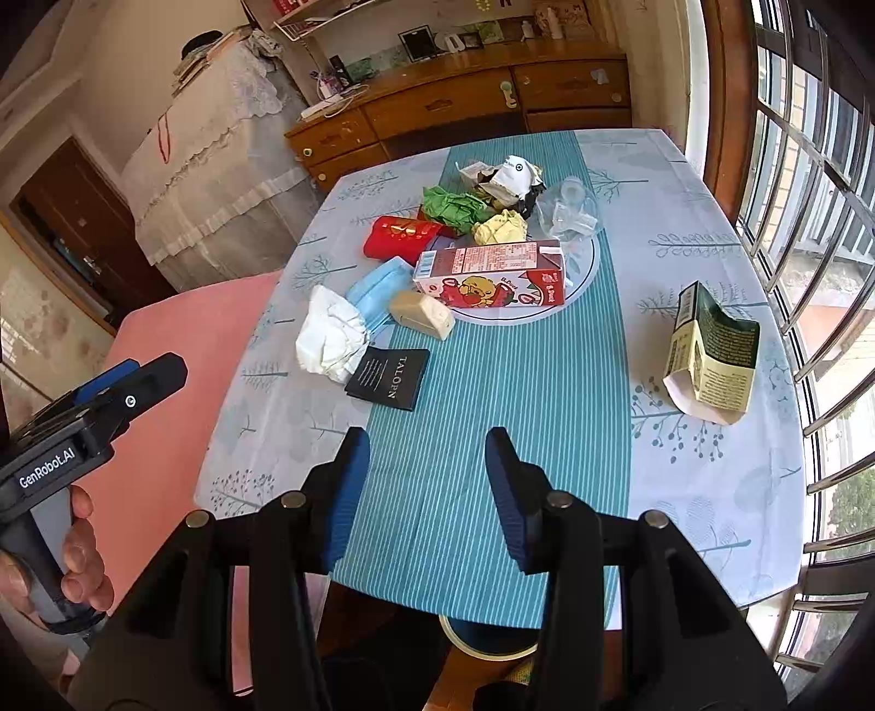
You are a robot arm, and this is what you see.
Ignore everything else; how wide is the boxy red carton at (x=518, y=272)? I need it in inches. 2.3 inches.
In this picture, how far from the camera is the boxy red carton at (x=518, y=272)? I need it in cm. 27.5 centimetres.
